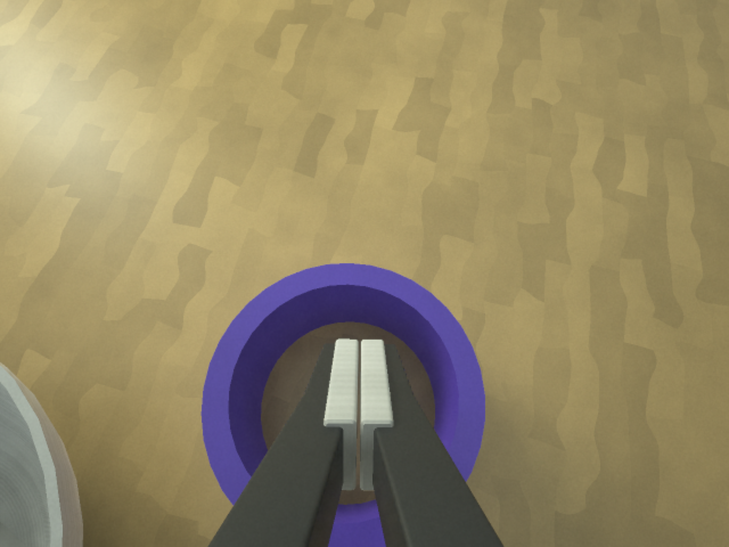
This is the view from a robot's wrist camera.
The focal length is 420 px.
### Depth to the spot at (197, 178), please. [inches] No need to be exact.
approximately 9 in

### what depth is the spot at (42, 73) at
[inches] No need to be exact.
approximately 10 in

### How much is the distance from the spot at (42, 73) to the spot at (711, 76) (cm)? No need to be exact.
approximately 42 cm

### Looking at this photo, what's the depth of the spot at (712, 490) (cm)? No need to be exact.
approximately 17 cm

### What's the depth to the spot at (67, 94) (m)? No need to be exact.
approximately 0.25 m

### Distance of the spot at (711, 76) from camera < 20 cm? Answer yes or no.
no

